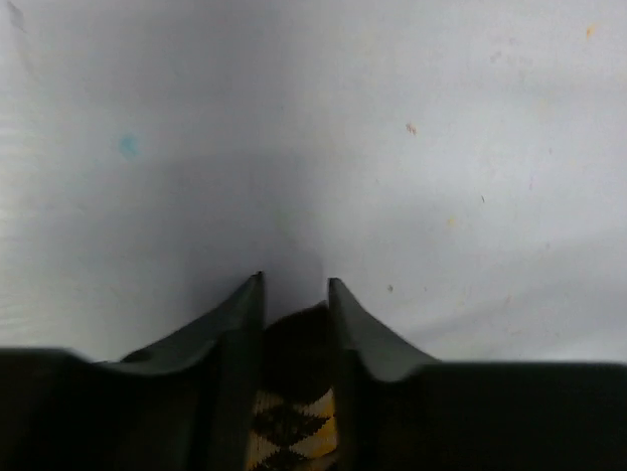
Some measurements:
point (352, 126) or point (416, 326) farther away - point (416, 326)
camera depth of point (470, 220) - 20.0 centimetres
point (9, 22) distance to camera - 9.1 centimetres
measured depth of point (70, 191) - 11.1 centimetres
point (307, 48) depth - 12.6 centimetres
point (163, 127) depth value - 11.5 centimetres
